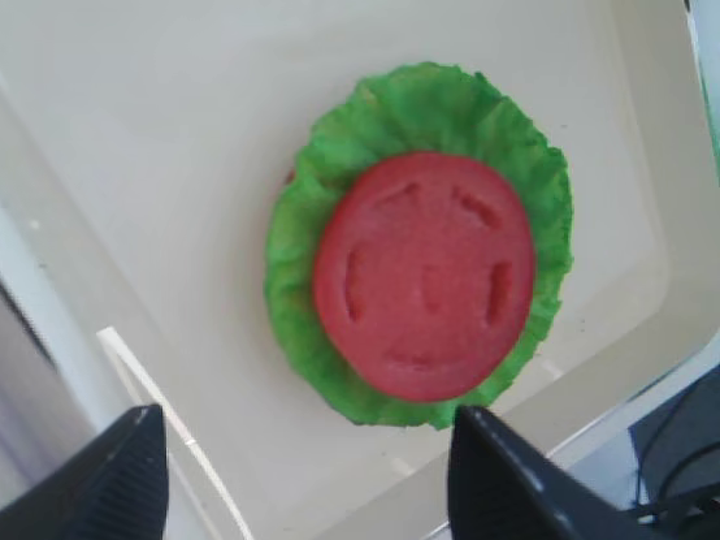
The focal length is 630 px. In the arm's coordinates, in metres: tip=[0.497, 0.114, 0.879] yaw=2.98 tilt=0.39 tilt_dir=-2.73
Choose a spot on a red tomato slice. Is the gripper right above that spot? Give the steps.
Red tomato slice: at (424, 279)
Going straight down, the gripper lands at: (209, 321)
Error right in the picture ≈ 0.062 m
Error up in the picture ≈ 0.015 m
Picture right, in the arm's axes = (cos(yaw), sin(yaw)) = (cos(2.98), sin(2.98)) = (-0.987, 0.161)
Picture up, in the arm's axes = (-sin(yaw), cos(yaw)) = (-0.161, -0.987)
Move = error right × picture right + error up × picture up = 0.062 × (-0.987, 0.161) + 0.015 × (-0.161, -0.987) = (-0.064, -0.005) m
Target = tip + move = (0.497, 0.114) + (-0.064, -0.005) = (0.433, 0.109) m
Length of the move = √((-0.064)² + (-0.005)²) = 0.064 m
Lined up (within 0.02 m)? 0.064 ≥ 0.02, so no
